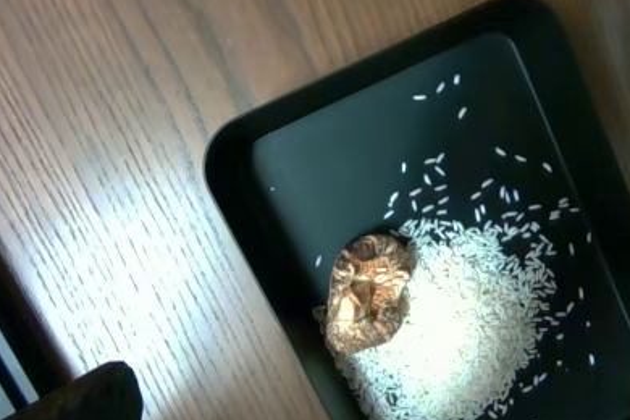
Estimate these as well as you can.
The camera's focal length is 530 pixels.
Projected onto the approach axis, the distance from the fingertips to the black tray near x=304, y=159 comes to 195 mm.
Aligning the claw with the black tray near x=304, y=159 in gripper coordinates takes 45 mm to the left and 33 mm down.
